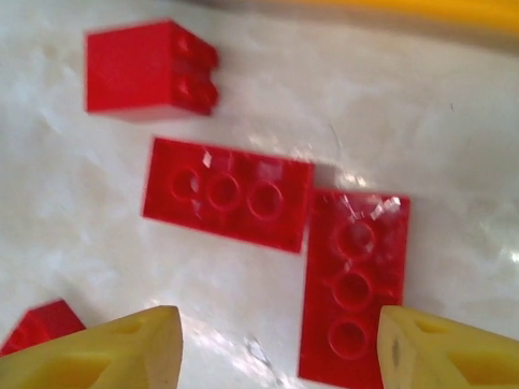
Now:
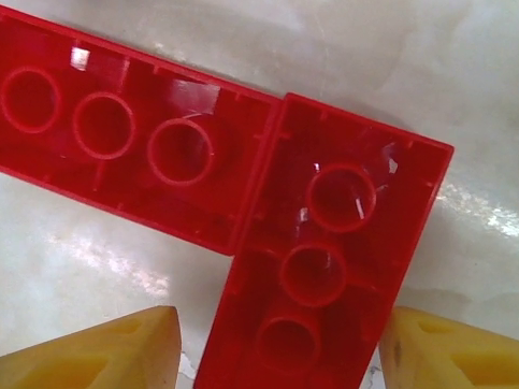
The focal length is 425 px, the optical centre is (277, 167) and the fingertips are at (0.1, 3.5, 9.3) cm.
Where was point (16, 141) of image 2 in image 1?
[179, 207]
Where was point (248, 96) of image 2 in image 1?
[299, 167]
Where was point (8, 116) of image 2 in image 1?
[174, 194]
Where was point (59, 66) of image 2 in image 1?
[198, 164]
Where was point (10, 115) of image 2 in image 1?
[175, 194]
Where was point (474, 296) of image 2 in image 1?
[448, 302]
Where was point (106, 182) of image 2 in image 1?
[227, 223]
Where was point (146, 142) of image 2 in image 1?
[246, 198]
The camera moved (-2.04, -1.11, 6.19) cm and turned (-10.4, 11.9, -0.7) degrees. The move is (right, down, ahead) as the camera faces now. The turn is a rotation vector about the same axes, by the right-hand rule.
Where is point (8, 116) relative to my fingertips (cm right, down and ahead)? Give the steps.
Same point in image 1: (174, 194)
Lens distortion: too large to triangulate
Depth by eye ≈ 8.2 cm
Right of the camera = (x − centre x) × depth / focal length = (8 − 277) × 8.2 / 425 = -5.2 cm
Down from the camera = (y − centre y) × depth / focal length = (116 − 167) × 8.2 / 425 = -1.0 cm
From the fingertips = (right, down, depth) − fingertips = (-5.2, -1.0, 8.2) − (0.1, 3.5, 9.3) = (-5.3, -4.5, -1.1) cm
Is that point where the fingertips would close? no
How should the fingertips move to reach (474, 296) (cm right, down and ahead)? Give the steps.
Same point in image 1: (448, 302)
Lens distortion: small
Corrected for the turn = (448, 302) rotated by (10.4, -11.9, 0.7) degrees = (346, 217)
Shift in x = 346 − 474 = -128 px
Pixels from centre = 346 − 277 = 69 px
Depth = (focal length × move right − pixels from centre × move ahead) / shift = (425 × (-2.04) − 69 × 6.19) / (-128) = (-867 − 427.11) / (-128) = -1294.11 / (-128) = 10.1 cm
Right of the camera = (x − centre x) × depth / focal length = (474 − 277) × 10.1 / 425 = 4.7 cm
Down from the camera = (y − centre y) × depth / focal length = (296 − 167) × 10.1 / 425 = 3.1 cm
From the fingertips = (right, down, depth) − fingertips = (4.7, 3.1, 10.1) − (0.1, 3.5, 9.3) = (4.6, -0.4, 0.8) cm
Is that point where the fingertips would close? maybe
